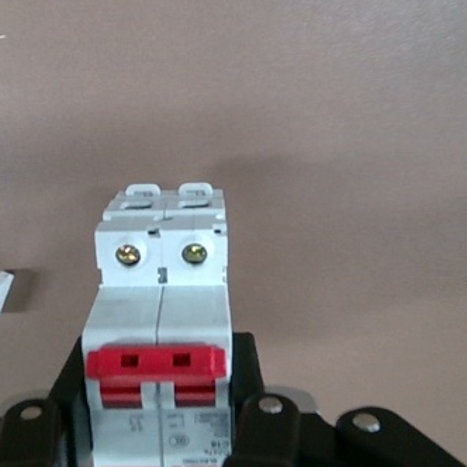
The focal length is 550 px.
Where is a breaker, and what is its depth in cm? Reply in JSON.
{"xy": [158, 329], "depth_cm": 13.1}
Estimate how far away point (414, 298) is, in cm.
23.4
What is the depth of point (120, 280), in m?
0.15
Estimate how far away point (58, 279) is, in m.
0.24
